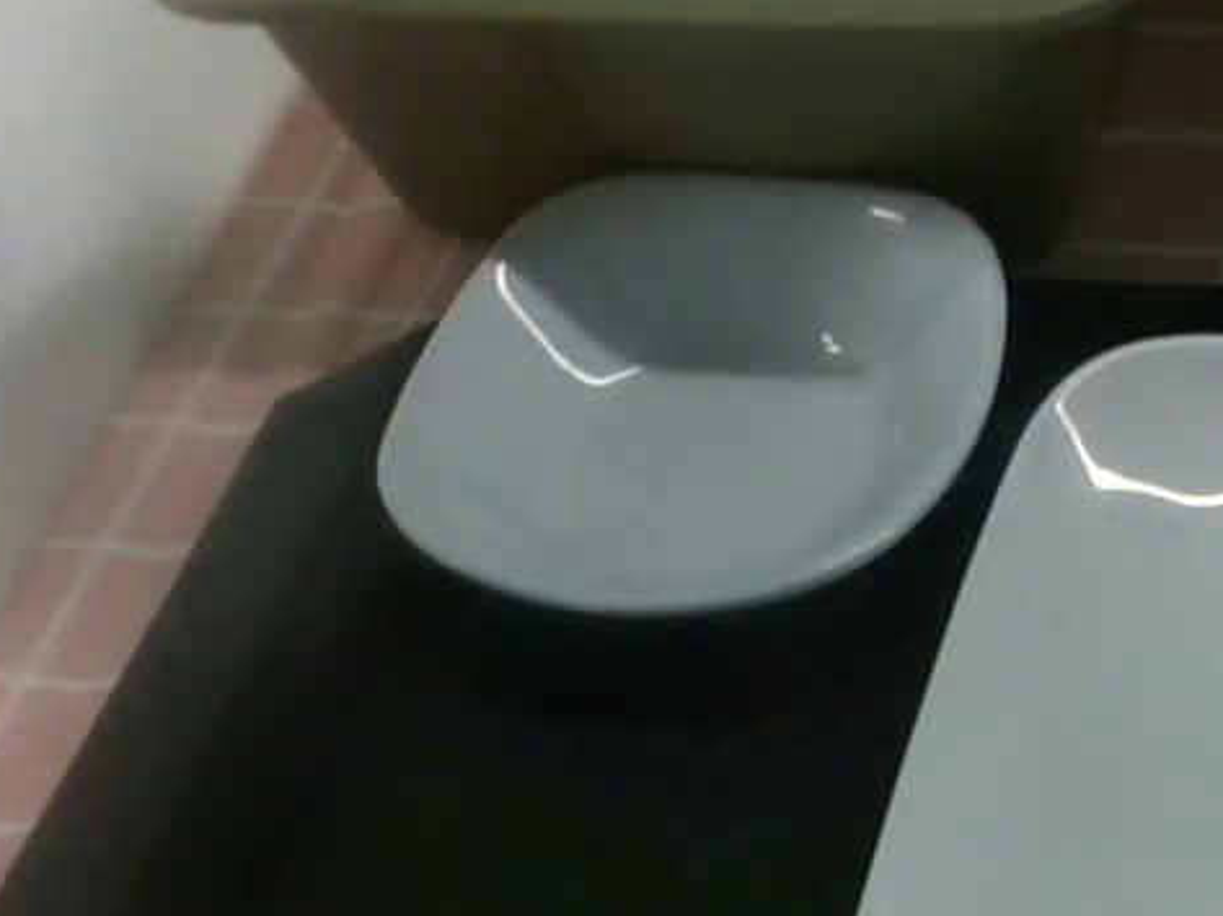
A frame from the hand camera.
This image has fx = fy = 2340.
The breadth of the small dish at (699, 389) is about 13 centimeters.
